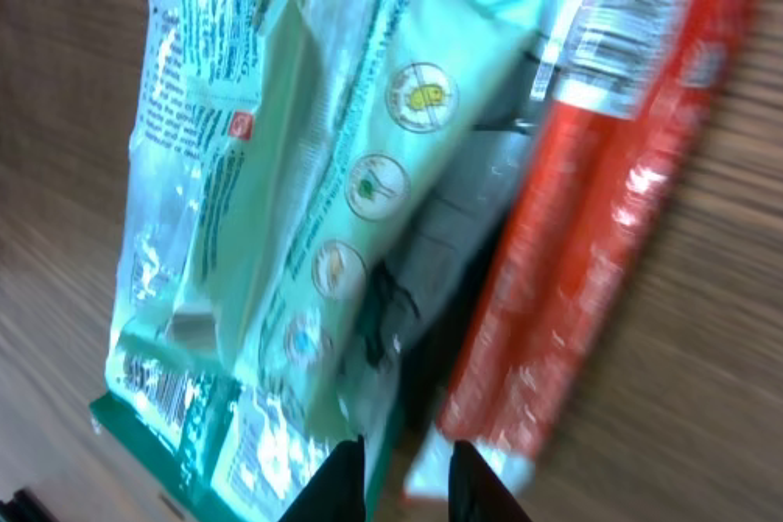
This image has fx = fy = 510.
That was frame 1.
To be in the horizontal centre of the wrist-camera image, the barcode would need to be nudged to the left.
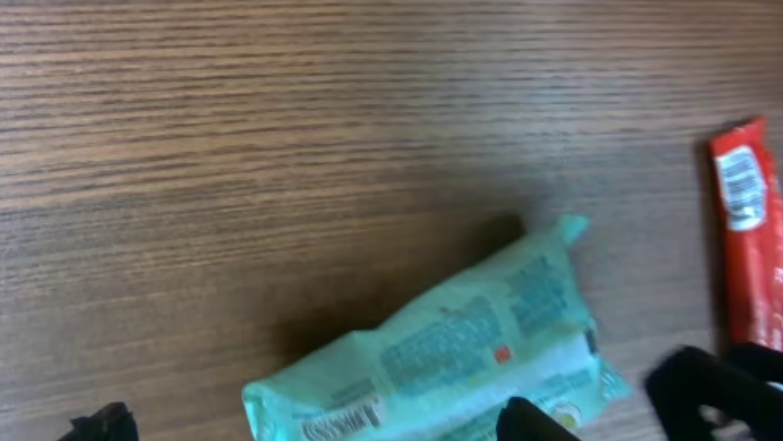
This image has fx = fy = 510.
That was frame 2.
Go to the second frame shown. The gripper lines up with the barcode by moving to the right.
